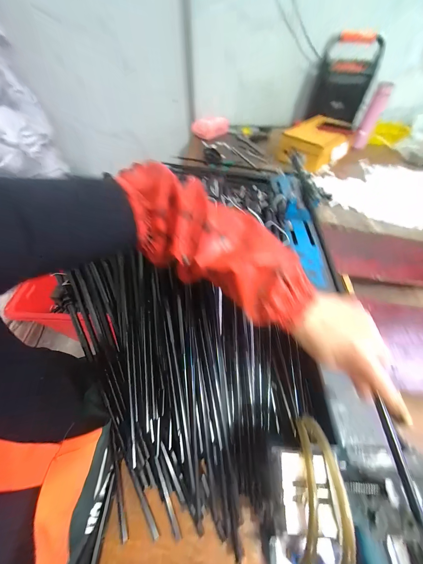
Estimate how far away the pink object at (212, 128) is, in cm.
103.5
